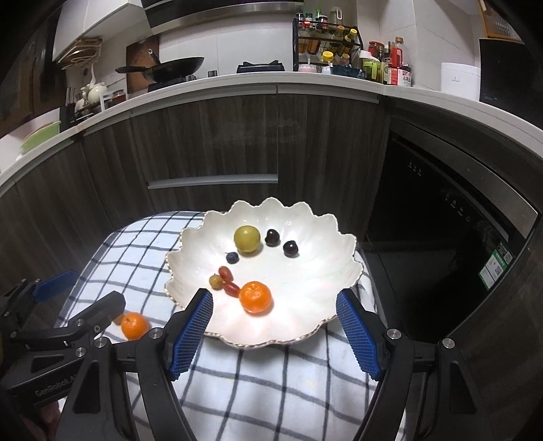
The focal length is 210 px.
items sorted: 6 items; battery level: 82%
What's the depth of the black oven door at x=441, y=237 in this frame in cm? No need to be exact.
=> 39
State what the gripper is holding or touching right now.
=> The gripper's fingers are open and it isn't holding anything.
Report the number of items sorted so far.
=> 6 items
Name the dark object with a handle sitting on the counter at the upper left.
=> A black wok
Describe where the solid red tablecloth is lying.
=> The tablecloth isn't solid red; it is white with dark checked lines, and it lies under the bowl.
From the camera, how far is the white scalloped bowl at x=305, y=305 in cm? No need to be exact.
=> 29
